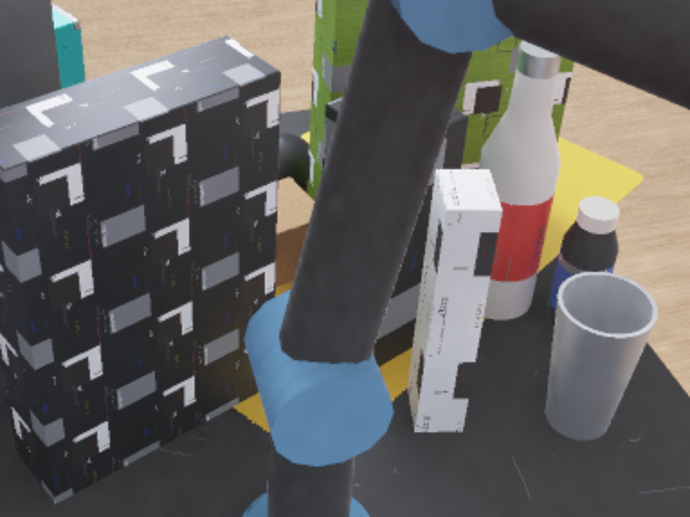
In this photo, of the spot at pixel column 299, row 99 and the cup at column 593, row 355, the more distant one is the spot at pixel column 299, row 99.
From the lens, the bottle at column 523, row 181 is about 32 inches away.
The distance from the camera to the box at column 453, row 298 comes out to 28 inches.
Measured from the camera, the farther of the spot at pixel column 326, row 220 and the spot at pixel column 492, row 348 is the spot at pixel column 492, row 348.
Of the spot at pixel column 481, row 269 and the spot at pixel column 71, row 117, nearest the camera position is the spot at pixel column 71, row 117.
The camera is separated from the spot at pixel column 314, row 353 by 22 inches.
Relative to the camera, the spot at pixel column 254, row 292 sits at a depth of 29 inches.
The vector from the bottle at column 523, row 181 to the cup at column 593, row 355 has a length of 6 inches.
